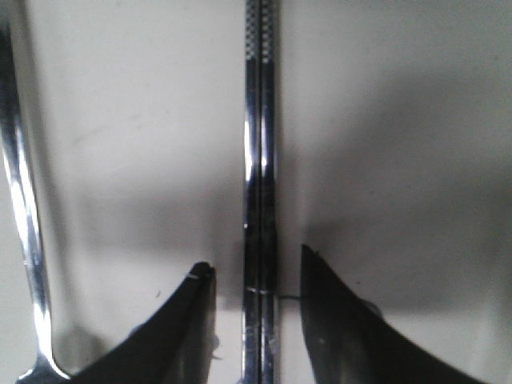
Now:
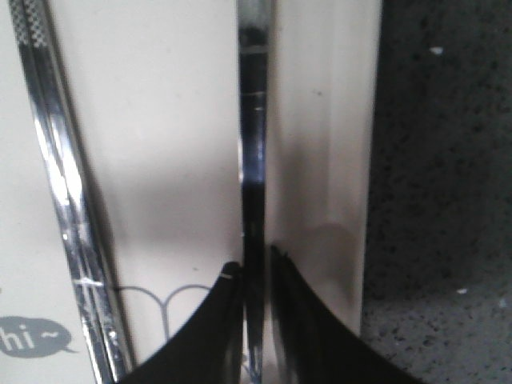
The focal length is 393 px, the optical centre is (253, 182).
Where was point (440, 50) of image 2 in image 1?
out of view
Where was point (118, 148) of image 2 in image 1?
[310, 162]
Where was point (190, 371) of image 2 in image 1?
on the gripper
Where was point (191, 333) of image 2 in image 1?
on the gripper
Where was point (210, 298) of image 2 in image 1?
on the gripper
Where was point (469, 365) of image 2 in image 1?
out of view
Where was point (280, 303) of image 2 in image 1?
on the gripper
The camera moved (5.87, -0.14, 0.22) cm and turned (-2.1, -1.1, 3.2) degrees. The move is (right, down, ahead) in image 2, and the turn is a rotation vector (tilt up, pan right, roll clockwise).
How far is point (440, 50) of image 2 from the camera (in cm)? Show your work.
Match in image 1: out of view, so can't triangulate
Depth ≈ 10.5 cm
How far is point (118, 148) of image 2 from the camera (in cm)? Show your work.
Match in image 1: (310, 162)
Lens distortion: small
Corrected for the turn = (310, 162) rotated by (2.1, 1.1, -3.2) degrees = (316, 144)
Parallax in x = 316 − 118 = 198 px
Pixels from centre = 316 − 253 = 63 px
Depth = (focal length × move right − pixels from centre × move ahead) / parallax = (393 × 5.87 − 63 × 0.22) / 198 = (2306.91 − 13.86) / 198 = 2293.05 / 198 = 11.6 cm
